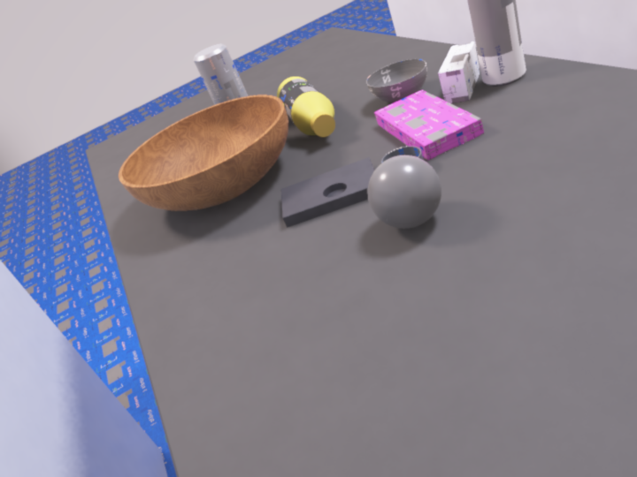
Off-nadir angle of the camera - 58 degrees
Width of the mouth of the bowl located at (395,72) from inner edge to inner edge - 3.2 in
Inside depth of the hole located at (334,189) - 0.3 in
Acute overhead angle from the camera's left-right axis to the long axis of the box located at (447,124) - 72 degrees
